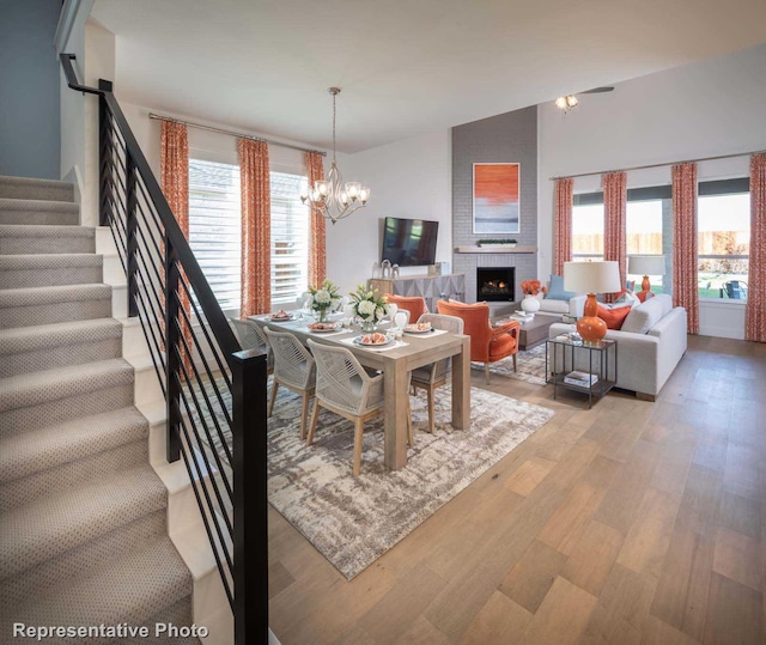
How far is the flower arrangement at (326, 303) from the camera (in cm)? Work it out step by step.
Endpoints: (309, 288), (326, 319)
Real span ≈ 32.6 cm
Span in pixels = √((326 − 309)² + (319 − 288)²) = 35 px
Focal length ≈ 400 px
Distance from the camera = focal length × real span ÷ span in pixels = 400 × 32.6 ÷ 35 = 372.6 cm
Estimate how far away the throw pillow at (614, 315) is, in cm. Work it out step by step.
Endpoints: (597, 310), (630, 310)
Real span ≈ 34.9 cm
Span in pixels = 630 − 597 = 33 px
Distance from the camera = focal length × real span ÷ span in pixels = 400 × 34.9 ÷ 33 = 423.0 cm
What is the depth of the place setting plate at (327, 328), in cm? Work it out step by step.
Endpoints: (307, 329), (342, 326)
Real span ≈ 30.1 cm
Span in pixels = √((342 − 307)² + (329 − 326)²) = 35 px
Distance from the camera = focal length × real span ÷ span in pixels = 400 × 30.1 ÷ 35 = 344.0 cm
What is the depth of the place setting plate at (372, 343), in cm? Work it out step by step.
Endpoints: (353, 341), (395, 344)
Real span ≈ 30.9 cm
Span in pixels = √((395 − 353)² + (344 − 341)²) = 42 px
Distance from the camera = focal length × real span ÷ span in pixels = 400 × 30.9 ÷ 42 = 294.3 cm
